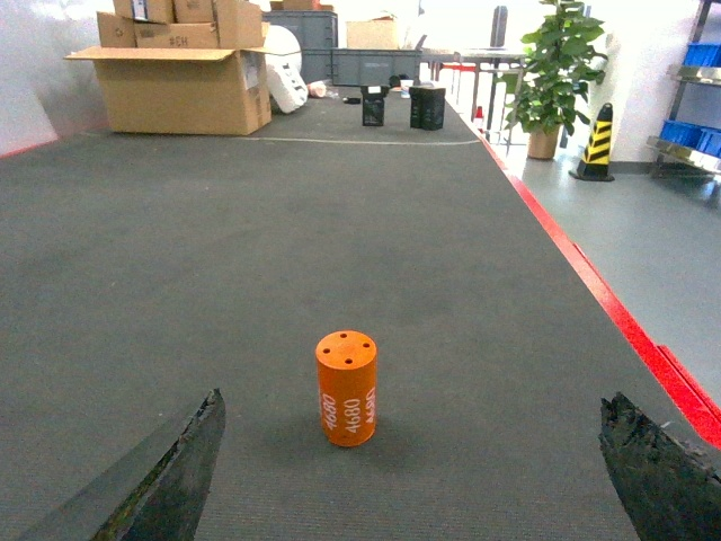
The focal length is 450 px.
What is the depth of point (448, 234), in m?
0.73
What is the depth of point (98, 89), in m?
1.57
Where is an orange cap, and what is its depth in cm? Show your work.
Pixel: (346, 389)
Edges: (346, 330), (346, 446)
Apparent size = 446 - 330 = 116 px
Physical size ~ 8.9 cm
Distance = focal length * physical size / apparent size = 450 * 8.9 / 116 = 34.5 cm
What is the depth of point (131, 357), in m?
0.44
